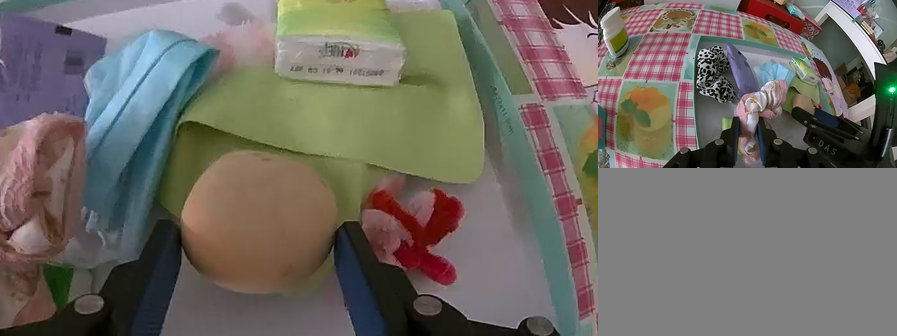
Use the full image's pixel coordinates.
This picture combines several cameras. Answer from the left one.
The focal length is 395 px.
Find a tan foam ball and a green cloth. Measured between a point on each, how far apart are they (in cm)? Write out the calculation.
Tan foam ball: at (260, 223), depth ≈ 11.2 cm
Green cloth: at (349, 123), depth ≈ 14.6 cm
Offset across the image ≈ 4.5 cm
Depth offset = 14.6 − 11.2 = 3.4 cm
Distance = √(offset across the image² + depth offset²) = √(4.5² + 3.4²) = 5.6 cm
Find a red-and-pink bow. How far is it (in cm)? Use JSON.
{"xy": [417, 227], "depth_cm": 13.2}
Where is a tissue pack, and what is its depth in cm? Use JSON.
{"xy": [336, 34], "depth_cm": 13.4}
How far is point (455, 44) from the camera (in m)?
0.17
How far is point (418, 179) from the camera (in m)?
0.15
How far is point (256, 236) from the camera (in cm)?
11.0
